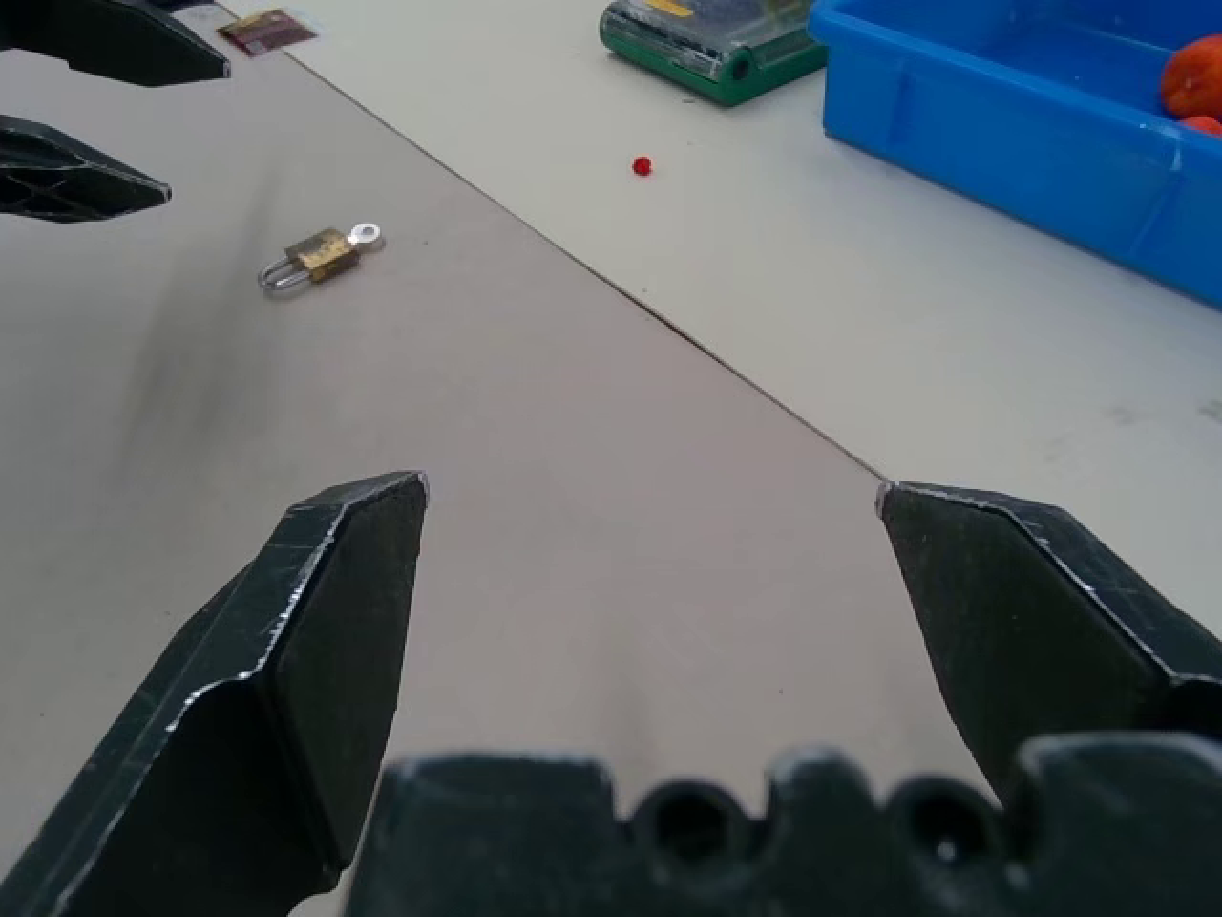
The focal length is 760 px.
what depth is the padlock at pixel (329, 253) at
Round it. Around 13 in.
